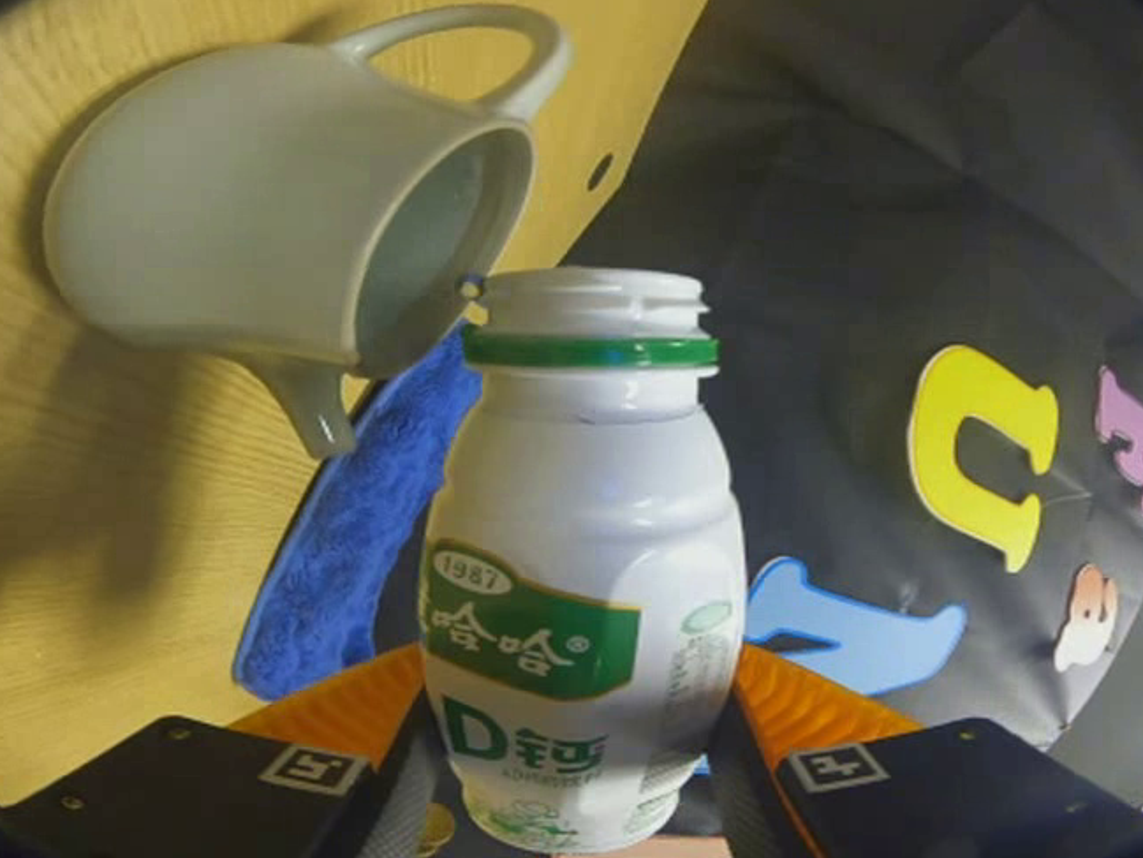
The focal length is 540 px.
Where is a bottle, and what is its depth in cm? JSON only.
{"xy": [582, 539], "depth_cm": 7.6}
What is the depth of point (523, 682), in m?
0.08
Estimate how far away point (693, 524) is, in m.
0.08
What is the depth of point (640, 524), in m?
0.08
